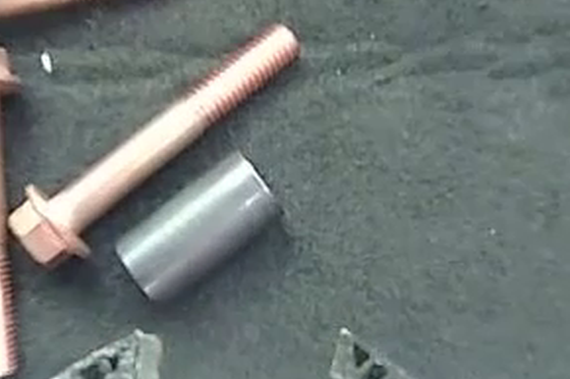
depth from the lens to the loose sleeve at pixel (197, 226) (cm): 19.6
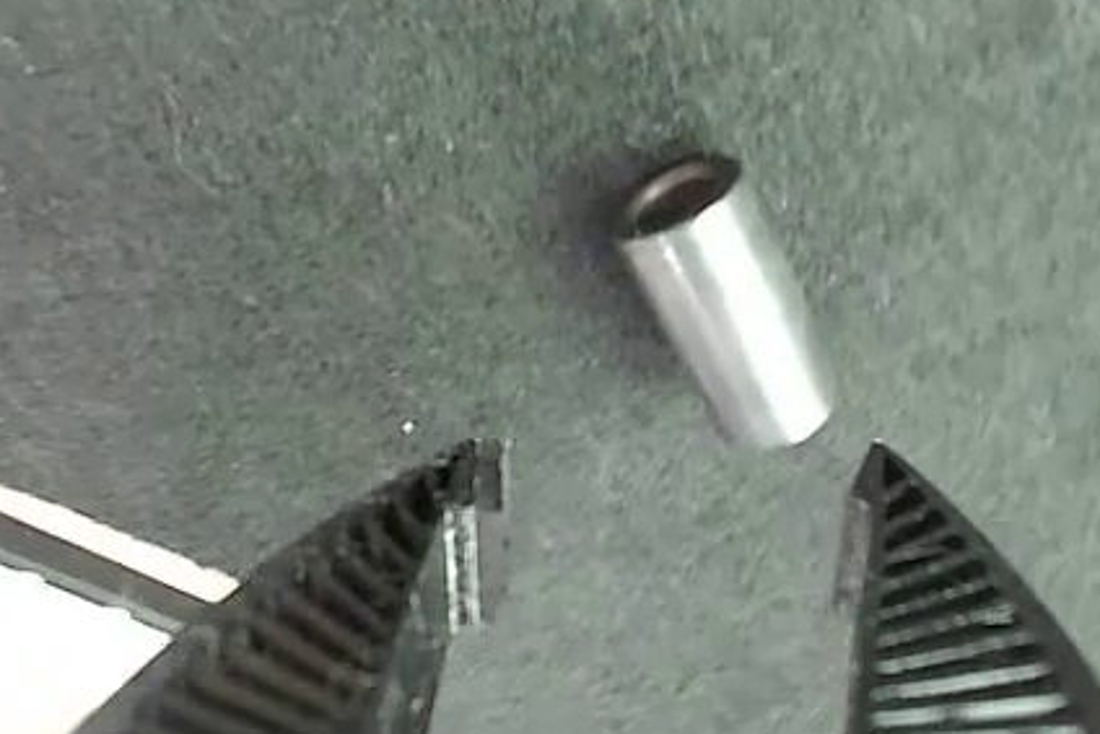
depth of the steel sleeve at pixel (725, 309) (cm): 15.3
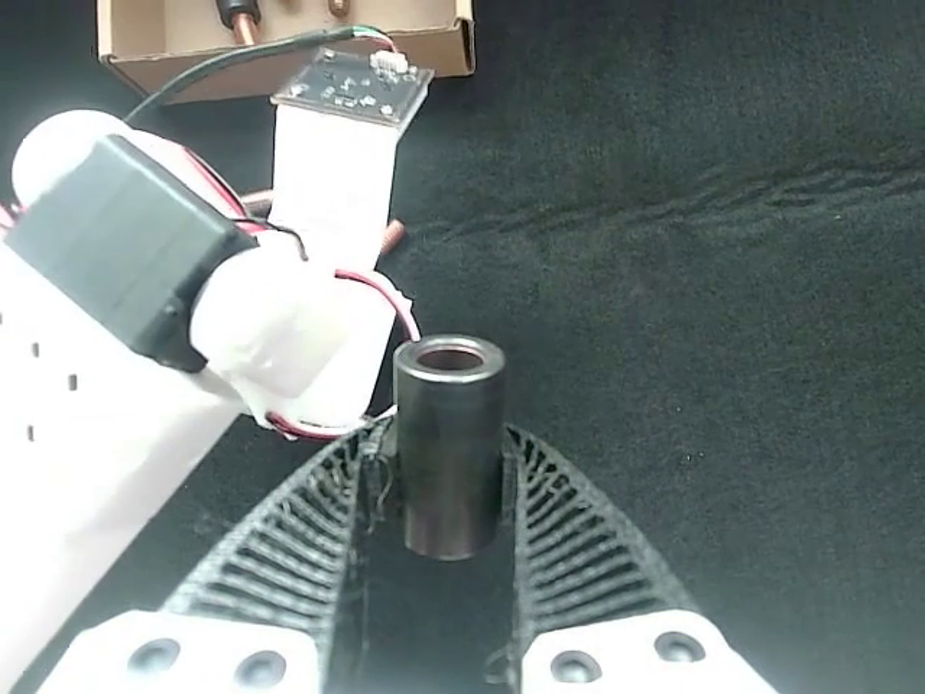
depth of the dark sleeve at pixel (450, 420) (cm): 10.9
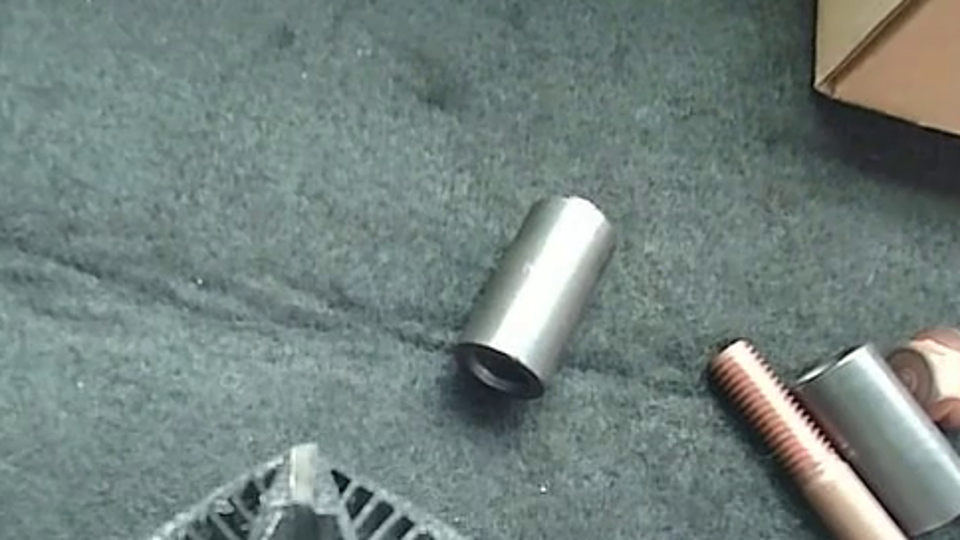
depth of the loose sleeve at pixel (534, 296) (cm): 15.3
